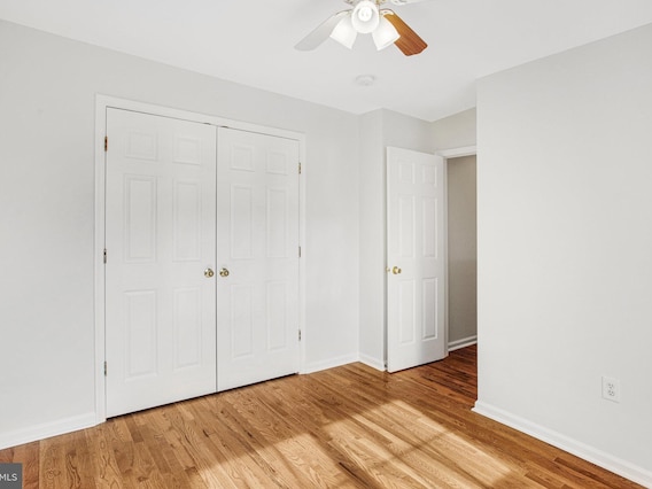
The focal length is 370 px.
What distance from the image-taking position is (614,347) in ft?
7.08

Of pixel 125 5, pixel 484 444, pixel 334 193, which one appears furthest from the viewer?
pixel 334 193

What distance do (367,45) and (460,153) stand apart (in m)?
1.73

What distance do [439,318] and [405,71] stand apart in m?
2.35

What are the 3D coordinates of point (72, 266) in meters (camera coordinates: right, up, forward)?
(-1.58, -0.14, 2.27)

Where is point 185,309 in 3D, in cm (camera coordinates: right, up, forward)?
(-104, -48, 271)

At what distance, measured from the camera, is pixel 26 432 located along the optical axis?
2125 millimetres

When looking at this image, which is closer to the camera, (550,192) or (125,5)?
(125,5)

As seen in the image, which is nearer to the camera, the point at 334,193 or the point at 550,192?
the point at 550,192

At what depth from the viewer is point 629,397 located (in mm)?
2099

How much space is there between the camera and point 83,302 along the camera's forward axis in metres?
2.31

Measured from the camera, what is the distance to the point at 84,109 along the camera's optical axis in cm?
230

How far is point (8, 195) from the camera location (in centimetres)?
207

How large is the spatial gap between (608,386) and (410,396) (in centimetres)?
127

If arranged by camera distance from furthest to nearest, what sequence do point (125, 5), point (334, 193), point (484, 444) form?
point (334, 193), point (484, 444), point (125, 5)

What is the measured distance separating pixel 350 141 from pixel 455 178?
138 cm

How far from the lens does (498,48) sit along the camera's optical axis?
2.40 m

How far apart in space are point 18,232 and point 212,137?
1387 millimetres

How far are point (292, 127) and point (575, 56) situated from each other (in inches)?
79.9

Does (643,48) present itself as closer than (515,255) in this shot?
Yes

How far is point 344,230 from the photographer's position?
367cm

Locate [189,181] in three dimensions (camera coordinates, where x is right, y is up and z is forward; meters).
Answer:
(-1.00, 0.46, 2.70)

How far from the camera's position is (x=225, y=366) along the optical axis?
2.92m
